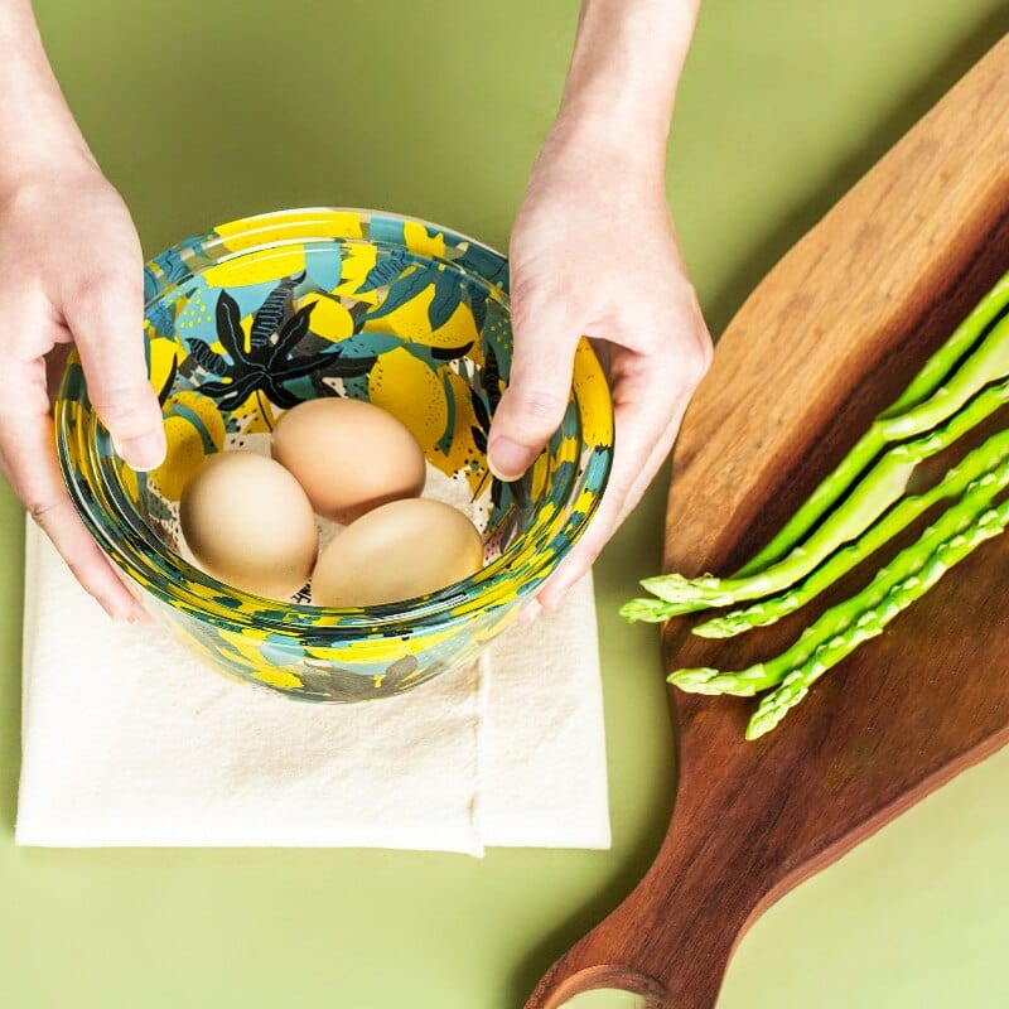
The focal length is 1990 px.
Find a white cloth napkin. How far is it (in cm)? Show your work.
Position in the image: (294, 753)
Edge pixels: (27, 728), (602, 758)
Apparent span = √((602 − 27)² + (758 − 728)²) = 576 px
Actual span ≈ 19.5 cm
Distance from the camera = focal length × actual span ÷ apparent span = 1990 × 19.5 ÷ 576 = 67.4 cm
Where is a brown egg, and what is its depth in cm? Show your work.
Position in the image: (397, 555)
Edge pixels: (312, 582), (476, 530)
Apparent span = √((476 − 312)² + (582 − 530)²) = 172 px
Actual span ≈ 5.5 cm
Distance from the camera = focal length × actual span ÷ apparent span = 1990 × 5.5 ÷ 172 = 63.6 cm
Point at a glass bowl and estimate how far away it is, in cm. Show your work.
Position in the image: (336, 344)
Edge pixels: (71, 360), (563, 553)
Apparent span = √((563 − 71)² + (553 − 360)²) = 529 px
Actual span ≈ 17.6 cm
Distance from the camera = focal length × actual span ÷ apparent span = 1990 × 17.6 ÷ 529 = 66.2 cm
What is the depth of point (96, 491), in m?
0.60
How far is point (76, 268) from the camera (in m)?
0.61
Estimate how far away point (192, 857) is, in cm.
66.2
